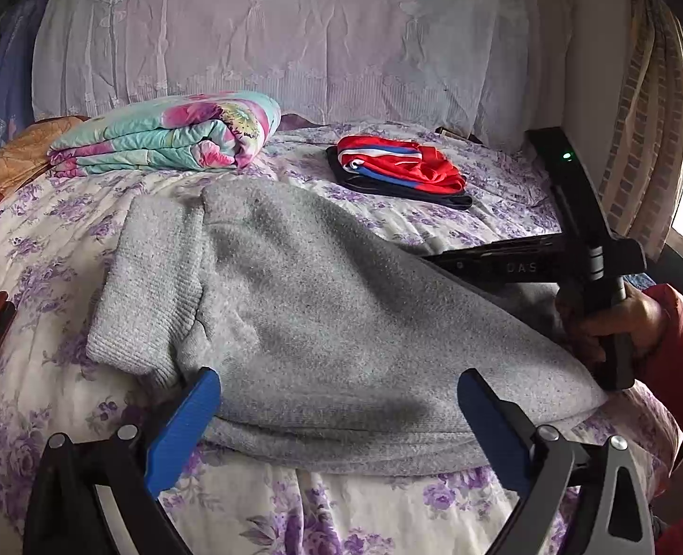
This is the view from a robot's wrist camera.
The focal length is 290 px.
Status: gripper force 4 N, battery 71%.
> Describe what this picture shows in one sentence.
A gripper with blue pads faces a grey garment on a bed with a floral sheet, while a person's hand holds a black handheld device on the right and folded fabrics lie behind.
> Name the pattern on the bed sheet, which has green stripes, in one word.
Floral
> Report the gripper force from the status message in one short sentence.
The gripper force is 4 N.
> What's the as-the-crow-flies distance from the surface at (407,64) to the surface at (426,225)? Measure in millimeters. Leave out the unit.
609
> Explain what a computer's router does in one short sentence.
A router passes data between computer networks, such as a home network and the internet.
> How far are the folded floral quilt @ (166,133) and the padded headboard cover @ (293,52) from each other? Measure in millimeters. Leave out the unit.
489
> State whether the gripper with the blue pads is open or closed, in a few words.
It is open.
